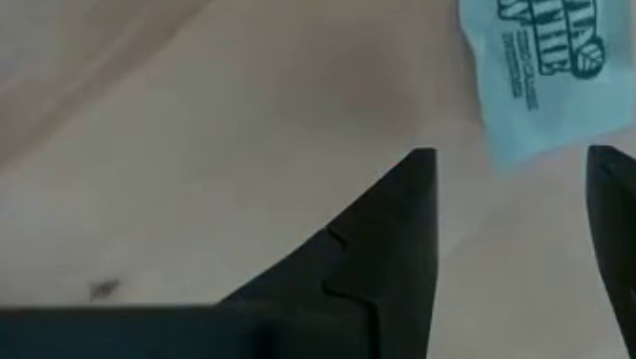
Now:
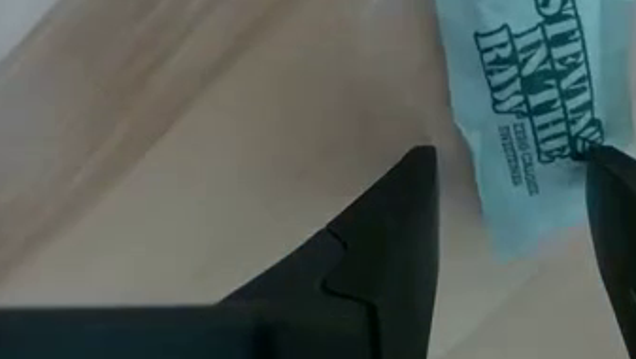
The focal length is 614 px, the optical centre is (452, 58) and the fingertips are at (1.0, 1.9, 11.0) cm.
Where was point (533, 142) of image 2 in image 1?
[534, 52]
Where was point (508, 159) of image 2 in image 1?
[510, 69]
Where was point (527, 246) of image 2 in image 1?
[525, 160]
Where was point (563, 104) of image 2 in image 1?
[566, 16]
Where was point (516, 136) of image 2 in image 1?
[518, 45]
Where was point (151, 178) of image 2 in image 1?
[165, 69]
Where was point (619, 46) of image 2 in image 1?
out of view
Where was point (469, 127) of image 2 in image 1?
[474, 31]
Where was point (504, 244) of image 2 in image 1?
[503, 156]
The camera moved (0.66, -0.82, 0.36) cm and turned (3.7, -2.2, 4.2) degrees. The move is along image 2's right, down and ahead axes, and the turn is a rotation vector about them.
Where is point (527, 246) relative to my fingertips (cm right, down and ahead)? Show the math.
Match in image 1: (525, 160)
Lens distortion: small
With the camera's turn undone = (525, 160) rotated by (-3.7, 2.2, -4.2) degrees = (559, 195)
Disparity in y = 195 - 246 = -51 px
Pixels from centre = 195 - 58 = 137 px
Depth = (focal length * move down - pixels from centre * move ahead) / disparity = (614 * (-0.82) - 137 * 0.36) / (-51) = (-503.48 - 49.32) / (-51) = -552.8 / (-51) = 10.8 cm
Right of the camera = (x - centre x) * depth / focal length = (527 - 452) * 10.8 / 614 = 1.3 cm
Down from the camera = (y - centre y) * depth / focal length = (246 - 58) * 10.8 / 614 = 3.3 cm
Offset = (right, down, depth) - fingertips = (1.3, 3.3, 10.8) - (1.0, 1.9, 11.0) = (0.3, 1.4, -0.2) cm
Is that point where the fingertips would close? maybe
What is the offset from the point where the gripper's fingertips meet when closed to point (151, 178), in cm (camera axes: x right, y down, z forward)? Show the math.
Match in image 1: (165, 69)
Lens distortion: small
With the camera's turn undone = (165, 69) rotated by (-3.7, 2.2, -4.2) degrees = (195, 128)
Disparity in y = 128 - 178 = -50 px
Pixels from centre = 128 - 58 = 70 px
Depth = (focal length * move down - pixels from centre * move ahead) / disparity = (614 * (-0.82) - 70 * 0.36) / (-50) = (-503.48 - 25.2) / (-50) = -528.68 / (-50) = 10.6 cm
Right of the camera = (x - centre x) * depth / focal length = (151 - 452) * 10.6 / 614 = -5.2 cm
Down from the camera = (y - centre y) * depth / focal length = (178 - 58) * 10.6 / 614 = 2.1 cm
Offset = (right, down, depth) - fingertips = (-5.2, 2.1, 10.6) - (1.0, 1.9, 11.0) = (-6.2, 0.2, -0.4) cm
Is that point where the fingertips would close? no
